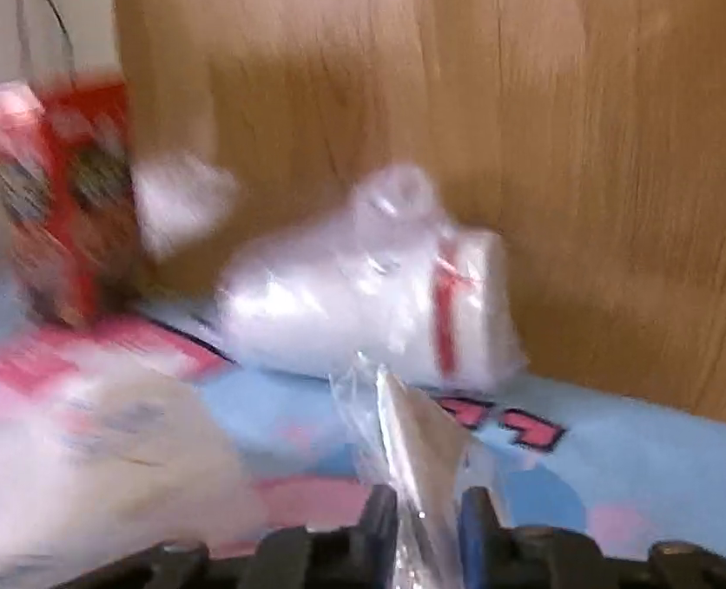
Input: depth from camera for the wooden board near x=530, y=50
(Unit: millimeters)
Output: 368 mm
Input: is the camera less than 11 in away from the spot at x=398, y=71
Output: No
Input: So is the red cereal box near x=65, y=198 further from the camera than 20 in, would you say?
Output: No
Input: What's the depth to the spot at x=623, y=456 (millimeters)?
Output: 289 mm
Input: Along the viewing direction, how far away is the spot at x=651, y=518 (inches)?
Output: 10 in
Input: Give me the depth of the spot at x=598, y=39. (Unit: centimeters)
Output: 34 cm
